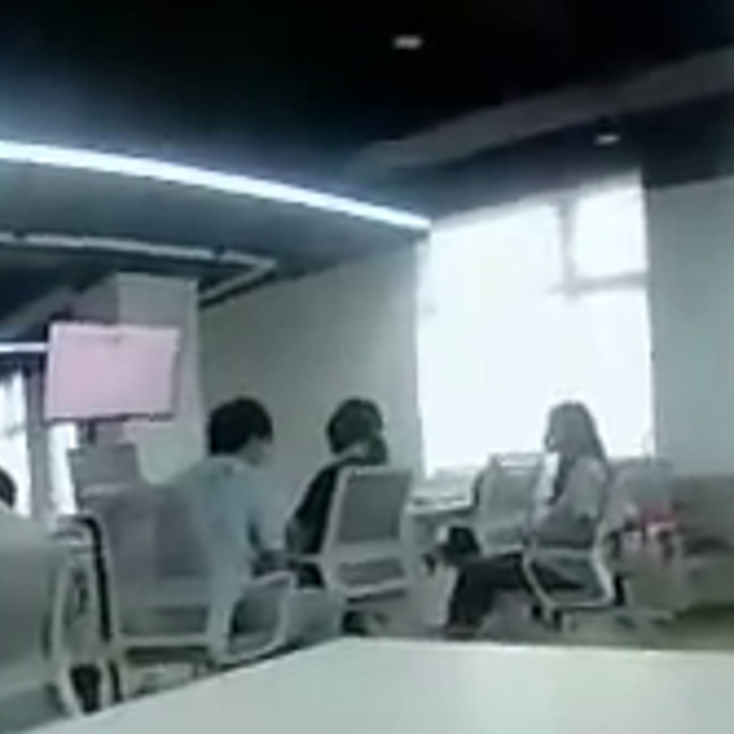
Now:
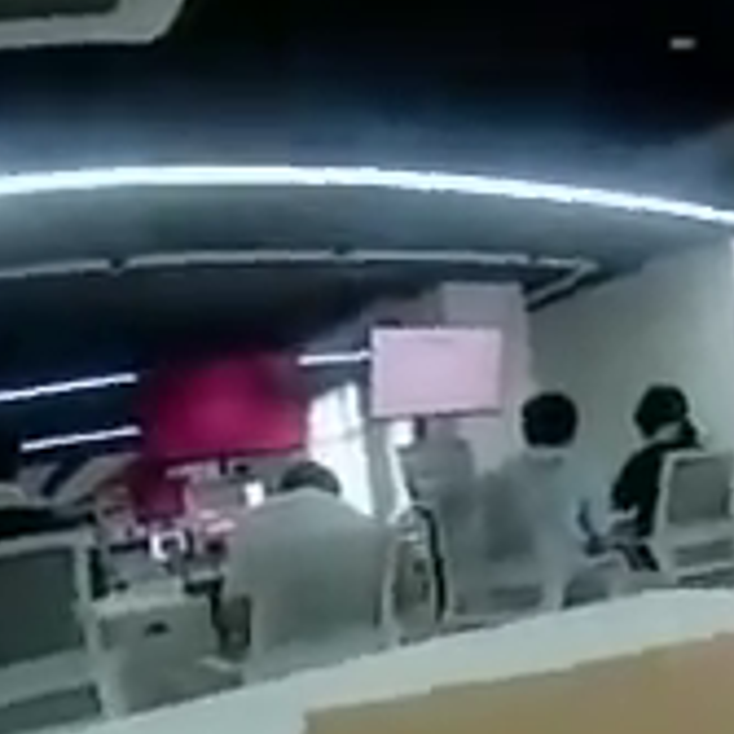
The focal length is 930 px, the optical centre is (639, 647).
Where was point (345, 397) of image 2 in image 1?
[10, 390]
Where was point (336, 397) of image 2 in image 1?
[1, 390]
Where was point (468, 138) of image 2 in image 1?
[173, 123]
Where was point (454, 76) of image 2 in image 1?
[172, 57]
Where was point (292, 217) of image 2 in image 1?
out of view
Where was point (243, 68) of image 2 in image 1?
out of view
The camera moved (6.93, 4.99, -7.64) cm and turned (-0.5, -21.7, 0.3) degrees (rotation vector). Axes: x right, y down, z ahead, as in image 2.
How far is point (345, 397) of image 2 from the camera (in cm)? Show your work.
In image 1: (10, 390)
Lens distortion: too large to triangulate
Estimated depth ≈ 540.2 cm
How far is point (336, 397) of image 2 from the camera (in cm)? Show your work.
In image 1: (1, 390)
Lens distortion: too large to triangulate
Estimated depth ≈ 538.6 cm
